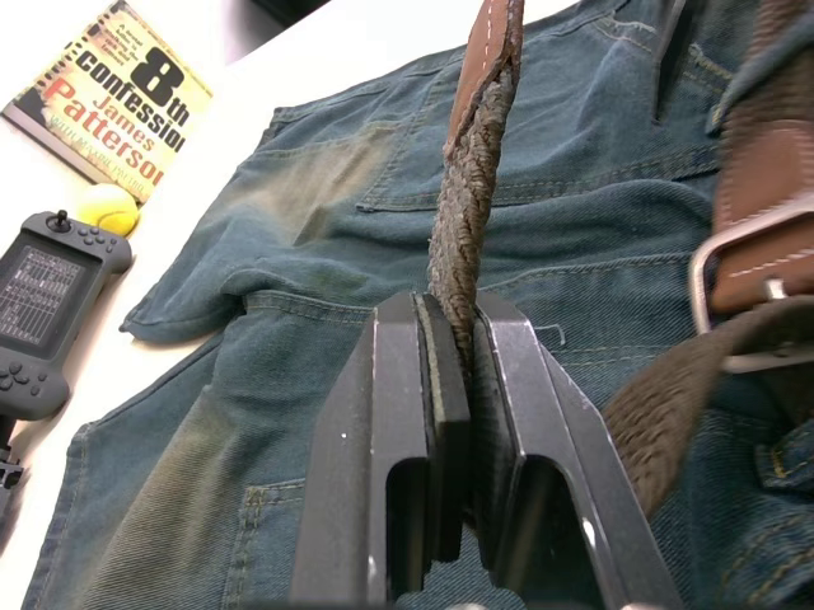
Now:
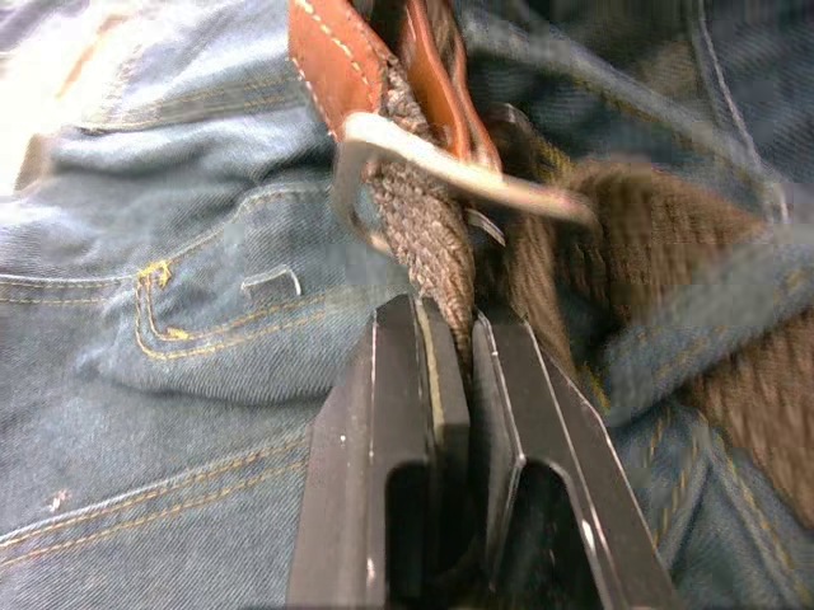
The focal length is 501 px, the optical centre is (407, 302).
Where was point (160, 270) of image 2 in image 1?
hidden
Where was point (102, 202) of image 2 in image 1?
[372, 257]
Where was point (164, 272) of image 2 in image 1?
hidden
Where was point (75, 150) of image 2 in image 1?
[354, 222]
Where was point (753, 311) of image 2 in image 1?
out of view
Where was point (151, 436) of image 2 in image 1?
hidden
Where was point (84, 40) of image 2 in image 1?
[357, 144]
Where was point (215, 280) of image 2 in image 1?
hidden
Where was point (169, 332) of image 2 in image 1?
hidden
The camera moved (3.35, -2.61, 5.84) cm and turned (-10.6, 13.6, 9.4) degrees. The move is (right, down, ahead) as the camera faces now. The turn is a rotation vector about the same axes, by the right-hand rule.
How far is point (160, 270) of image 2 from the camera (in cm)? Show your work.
Match in image 1: hidden, so can't triangulate
Depth by eye ≈ 17.4 cm
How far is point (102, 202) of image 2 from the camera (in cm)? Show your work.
Match in image 1: (372, 257)
Lens distortion: small
Without the rotation = (372, 257) rotated by (10.6, -13.6, -9.4) degrees = (229, 173)
Shift in x = 229 - 102 = 127 px
Pixels from centre = 229 - 407 = -178 px
Depth = (focal length × move right - pixels from centre × move ahead) / shift = (501 × 3.35 - (-178) × 5.84) / 127 = (1678.35 - (-1039.52)) / 127 = 2717.87 / 127 = 21.4 cm
